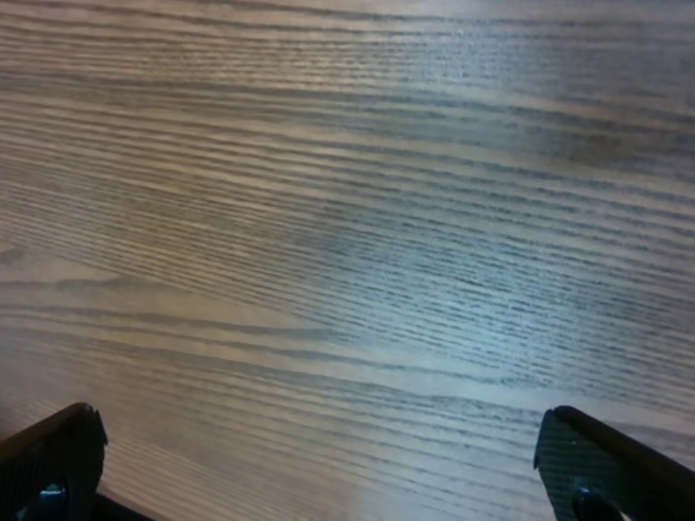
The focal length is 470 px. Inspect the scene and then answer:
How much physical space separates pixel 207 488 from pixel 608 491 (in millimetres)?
255

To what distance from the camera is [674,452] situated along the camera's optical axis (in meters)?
0.160

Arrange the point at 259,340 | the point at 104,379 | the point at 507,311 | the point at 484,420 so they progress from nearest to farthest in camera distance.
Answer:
the point at 507,311
the point at 484,420
the point at 259,340
the point at 104,379

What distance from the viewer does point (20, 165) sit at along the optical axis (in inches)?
8.30

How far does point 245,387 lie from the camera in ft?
0.729

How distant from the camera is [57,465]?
0.252 ft

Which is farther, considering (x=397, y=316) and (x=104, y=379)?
(x=104, y=379)

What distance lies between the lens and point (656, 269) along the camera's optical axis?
13.7 cm

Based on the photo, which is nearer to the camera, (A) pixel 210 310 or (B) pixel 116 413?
(A) pixel 210 310

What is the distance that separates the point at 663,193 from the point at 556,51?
4.7 cm

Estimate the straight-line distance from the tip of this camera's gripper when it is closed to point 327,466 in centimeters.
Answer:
14.7

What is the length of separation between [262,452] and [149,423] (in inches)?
3.00

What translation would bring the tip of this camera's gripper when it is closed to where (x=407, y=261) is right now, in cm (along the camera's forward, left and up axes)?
(6.8, -2.6, 3.4)

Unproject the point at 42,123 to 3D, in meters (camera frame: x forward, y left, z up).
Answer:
(0.194, 0.132, 0.059)

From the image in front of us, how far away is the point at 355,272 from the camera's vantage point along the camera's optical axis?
17.3 cm

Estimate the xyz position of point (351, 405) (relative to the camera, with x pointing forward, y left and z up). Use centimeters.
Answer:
(20.3, -0.1, -6.3)

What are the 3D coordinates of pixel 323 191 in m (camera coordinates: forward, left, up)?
(0.162, 0.009, 0.024)

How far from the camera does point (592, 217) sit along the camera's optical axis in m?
0.137

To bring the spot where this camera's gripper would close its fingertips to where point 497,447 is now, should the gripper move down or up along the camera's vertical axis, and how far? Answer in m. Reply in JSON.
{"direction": "down", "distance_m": 0.038}

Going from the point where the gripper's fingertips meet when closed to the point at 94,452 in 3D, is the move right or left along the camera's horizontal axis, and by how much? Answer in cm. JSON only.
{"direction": "left", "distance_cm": 4.4}

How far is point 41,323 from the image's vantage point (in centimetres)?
26.4

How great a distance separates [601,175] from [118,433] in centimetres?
29.3

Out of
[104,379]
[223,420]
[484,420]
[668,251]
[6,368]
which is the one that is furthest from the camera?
[6,368]

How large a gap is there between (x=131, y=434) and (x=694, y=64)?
31.2cm

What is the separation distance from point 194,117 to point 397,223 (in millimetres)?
83

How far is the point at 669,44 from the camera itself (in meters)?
0.114

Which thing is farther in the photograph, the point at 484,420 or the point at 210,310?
the point at 210,310
